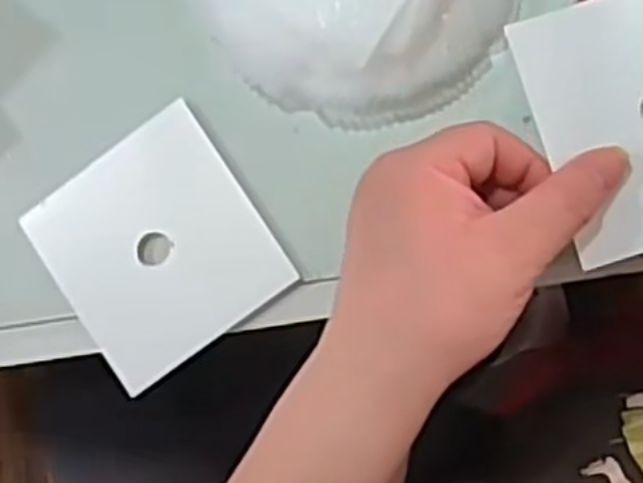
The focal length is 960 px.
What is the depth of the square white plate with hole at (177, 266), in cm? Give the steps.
Opposite edges: (95, 158), (216, 340)
Physical size ≈ 9.9 cm
Size in pixels = √((216 − 95)² + (340 − 158)²) = 219 px
Depth = focal length × physical size ÷ size in pixels = 960 × 9.9 ÷ 219 = 43.4 cm
